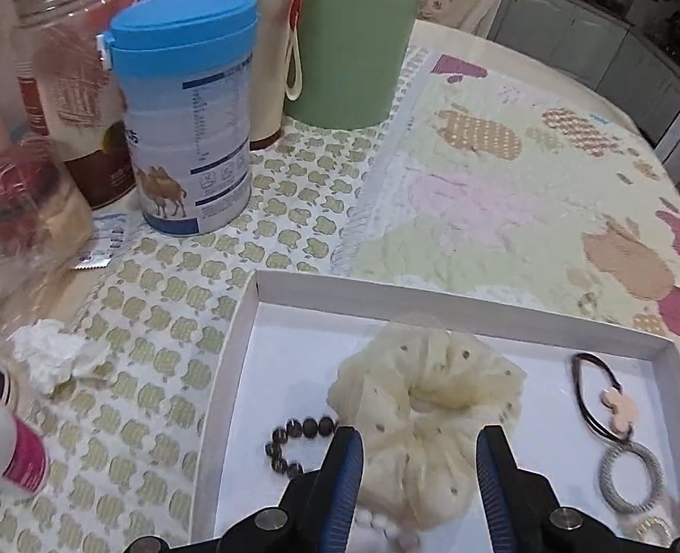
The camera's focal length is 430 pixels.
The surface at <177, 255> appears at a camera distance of 32 cm.
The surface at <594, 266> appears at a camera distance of 36 cm.
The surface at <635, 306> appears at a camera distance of 34 cm.
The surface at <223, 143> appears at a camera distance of 29 cm.
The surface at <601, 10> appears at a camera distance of 224 cm.
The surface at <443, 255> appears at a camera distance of 34 cm.
